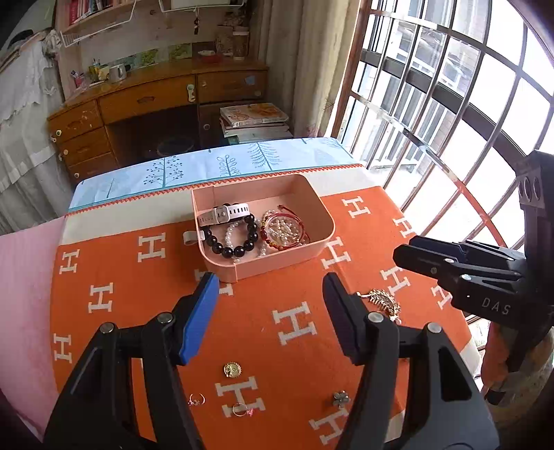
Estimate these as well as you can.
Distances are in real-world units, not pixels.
The direct distance between the spot at pixel column 445, row 277 and the spot at pixel column 218, row 58 works out to 1242 millimetres.
Measured in 3D, the distance from the spot at pixel column 439, row 280 to the spot at pixel column 413, row 344 is 77 millimetres.
The spot at pixel column 445, row 277 sits 100 millimetres from the camera.
From where the picture was taken, the spot at pixel column 439, row 280 is about 106 millimetres away.
Straight-line distance, the spot at pixel column 429, row 133 to the spot at pixel column 439, row 264: 589 millimetres.
From the viewpoint of this photo, the spot at pixel column 429, row 133 is 474 millimetres away.
